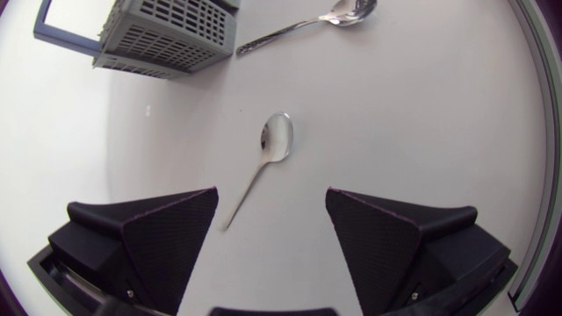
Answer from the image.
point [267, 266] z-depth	0.16 metres
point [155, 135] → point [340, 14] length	0.29 metres
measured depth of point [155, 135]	0.27 metres
